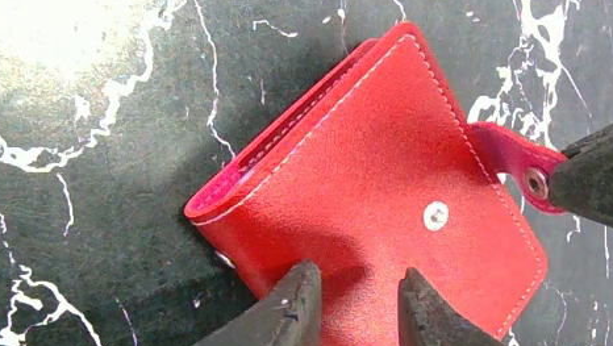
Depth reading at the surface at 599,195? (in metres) 0.133
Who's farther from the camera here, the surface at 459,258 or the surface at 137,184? surface at 459,258
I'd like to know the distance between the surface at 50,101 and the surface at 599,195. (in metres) 0.127
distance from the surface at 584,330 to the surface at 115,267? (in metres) 0.216
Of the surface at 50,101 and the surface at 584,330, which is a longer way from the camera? surface at 584,330
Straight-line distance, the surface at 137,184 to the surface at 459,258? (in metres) 0.097
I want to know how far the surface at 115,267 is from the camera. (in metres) 0.135
